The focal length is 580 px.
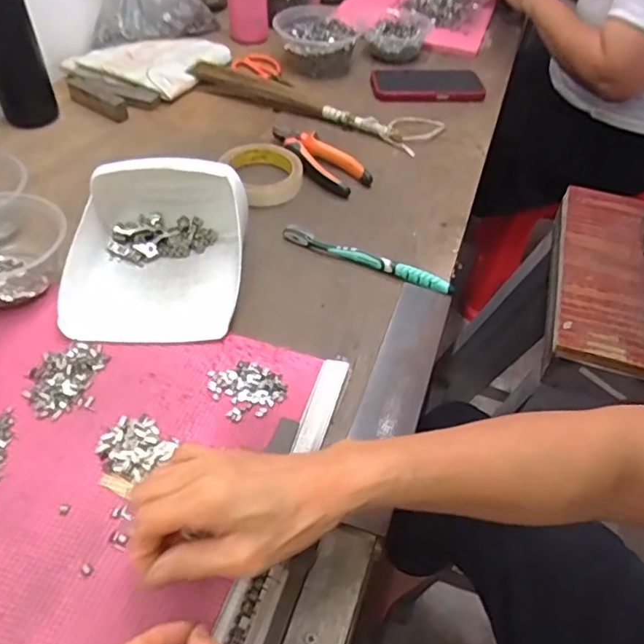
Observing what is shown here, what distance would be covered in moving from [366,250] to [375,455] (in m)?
0.30

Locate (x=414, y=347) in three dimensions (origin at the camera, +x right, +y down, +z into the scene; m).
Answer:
(0.084, 0.023, 0.516)

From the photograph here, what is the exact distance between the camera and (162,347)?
1.646ft

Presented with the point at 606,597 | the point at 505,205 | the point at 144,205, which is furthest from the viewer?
the point at 505,205

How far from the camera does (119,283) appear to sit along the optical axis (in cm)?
56.3

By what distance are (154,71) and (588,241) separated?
24.62 inches

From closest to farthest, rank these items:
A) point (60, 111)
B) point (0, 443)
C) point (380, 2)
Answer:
point (0, 443)
point (60, 111)
point (380, 2)

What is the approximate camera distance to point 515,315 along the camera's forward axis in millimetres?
921

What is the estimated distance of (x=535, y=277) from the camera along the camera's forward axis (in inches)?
32.58

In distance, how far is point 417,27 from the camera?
0.96 meters

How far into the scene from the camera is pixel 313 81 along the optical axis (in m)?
0.85

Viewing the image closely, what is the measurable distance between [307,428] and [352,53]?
68.8cm

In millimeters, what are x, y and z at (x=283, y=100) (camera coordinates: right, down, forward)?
(-54, -310, 799)

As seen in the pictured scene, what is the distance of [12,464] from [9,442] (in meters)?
0.02

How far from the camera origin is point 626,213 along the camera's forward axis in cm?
72.2

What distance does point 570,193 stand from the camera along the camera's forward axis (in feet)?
2.46

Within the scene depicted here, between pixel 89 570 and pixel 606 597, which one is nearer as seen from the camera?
pixel 89 570

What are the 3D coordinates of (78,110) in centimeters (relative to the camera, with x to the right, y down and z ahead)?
(-32.3, -28.2, 77.4)

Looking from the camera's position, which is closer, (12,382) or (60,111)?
(12,382)

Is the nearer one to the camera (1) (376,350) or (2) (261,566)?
(2) (261,566)

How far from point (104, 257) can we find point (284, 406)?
0.819ft

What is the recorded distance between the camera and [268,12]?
0.94m

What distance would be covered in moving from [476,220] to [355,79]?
0.60 metres
